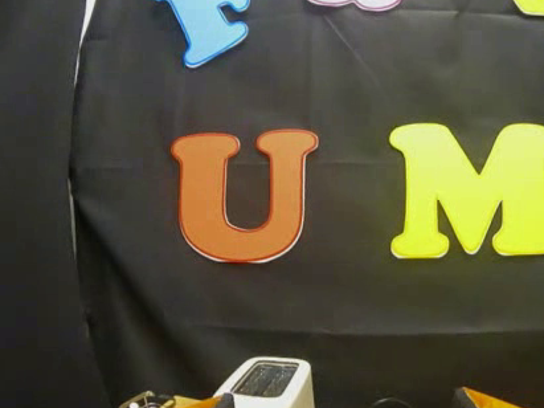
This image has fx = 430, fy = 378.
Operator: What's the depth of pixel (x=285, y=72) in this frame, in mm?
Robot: Approx. 796 mm.
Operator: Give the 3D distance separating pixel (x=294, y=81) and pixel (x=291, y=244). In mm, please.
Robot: Approx. 354 mm.
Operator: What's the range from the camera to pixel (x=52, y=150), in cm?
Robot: Approx. 80.0 cm.
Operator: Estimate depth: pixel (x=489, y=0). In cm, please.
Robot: Approx. 69.4 cm.
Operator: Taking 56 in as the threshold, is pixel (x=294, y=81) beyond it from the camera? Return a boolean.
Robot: False
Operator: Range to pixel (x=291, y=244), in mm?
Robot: Approx. 771 mm.
